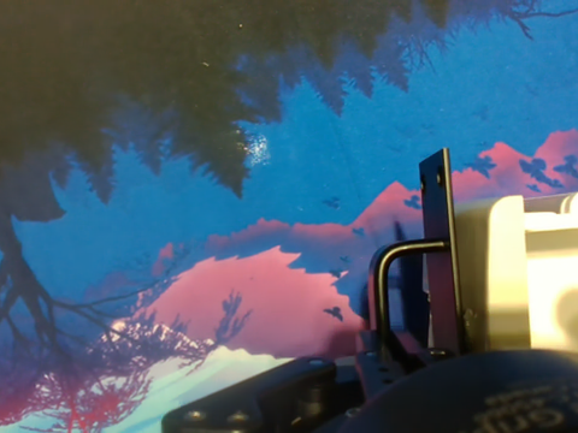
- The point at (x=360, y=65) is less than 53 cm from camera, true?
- Yes.
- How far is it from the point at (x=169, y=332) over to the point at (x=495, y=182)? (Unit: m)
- 0.245 m.
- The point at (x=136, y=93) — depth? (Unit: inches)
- 14.7 in.
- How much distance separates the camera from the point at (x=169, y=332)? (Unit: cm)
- 37.0 cm.
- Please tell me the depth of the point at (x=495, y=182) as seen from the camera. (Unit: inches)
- 14.6 in.
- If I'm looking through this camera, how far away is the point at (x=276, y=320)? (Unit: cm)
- 37.1 cm.
